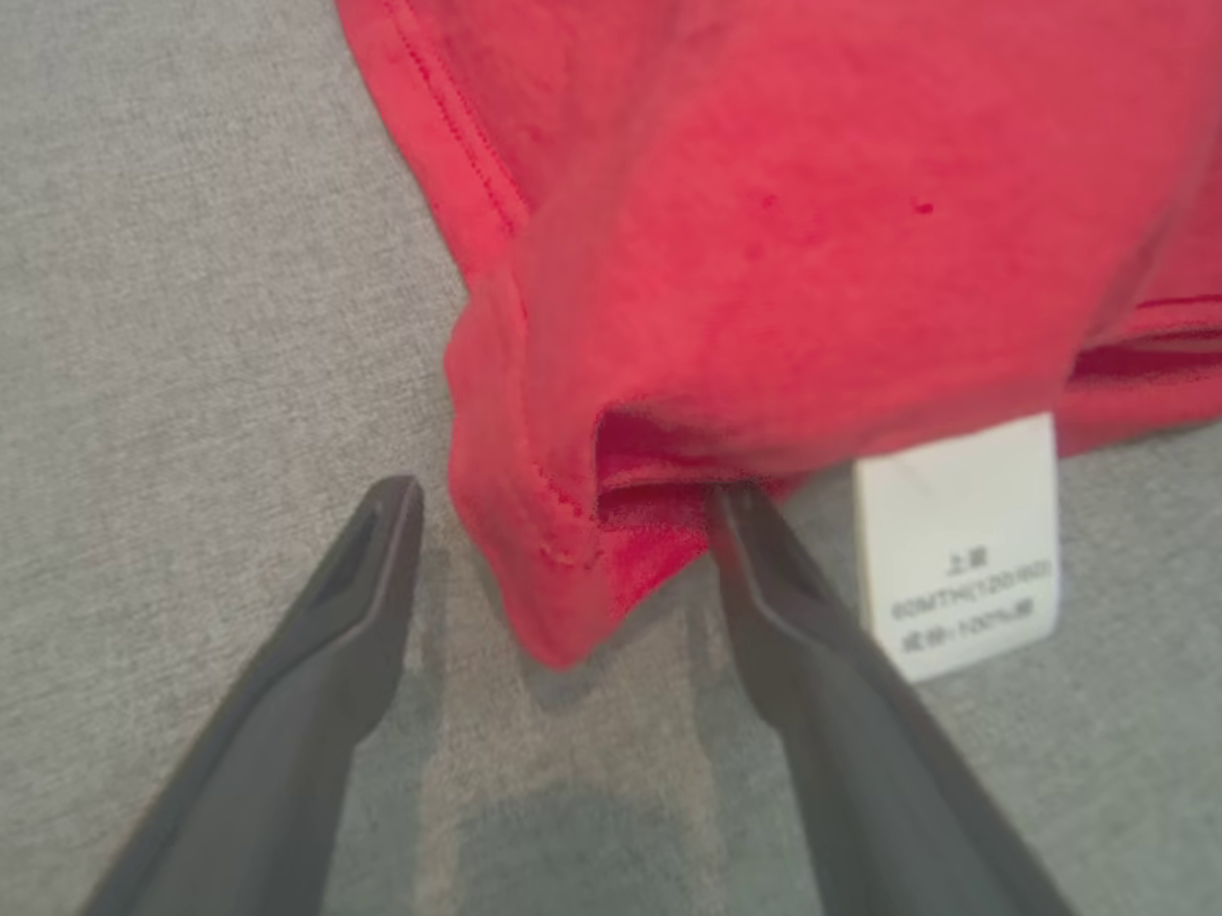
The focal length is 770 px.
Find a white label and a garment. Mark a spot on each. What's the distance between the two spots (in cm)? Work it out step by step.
White label: pixel (954, 497), depth ~ 9.3 cm
Garment: pixel (927, 141), depth ~ 9.3 cm
Gap across the image ~ 4.4 cm
Depth gap = 9.3 - 9.3 = 0.0 cm
Total distance = sqrt(gap across the image**2 + depth gap**2) = sqrt(4.4**2 + 0.0**2) = 4.4 cm
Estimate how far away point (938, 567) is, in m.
0.094
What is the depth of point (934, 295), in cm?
8.8
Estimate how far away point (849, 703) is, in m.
0.070
